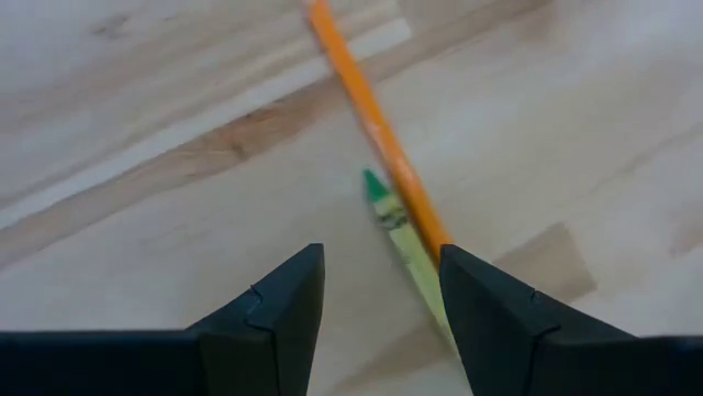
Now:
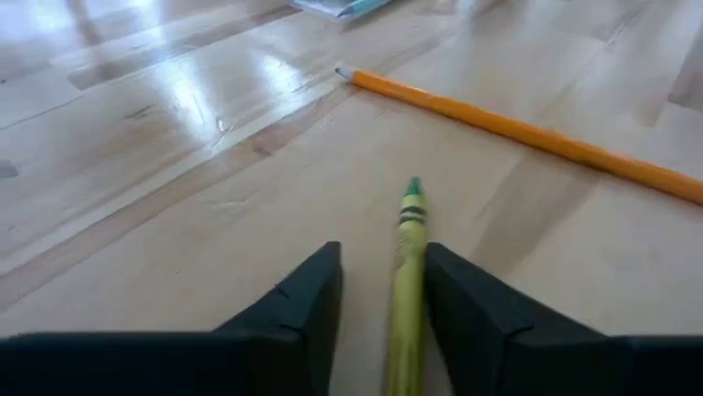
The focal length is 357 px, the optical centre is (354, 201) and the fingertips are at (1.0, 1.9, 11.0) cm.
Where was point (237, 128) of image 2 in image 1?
[217, 104]
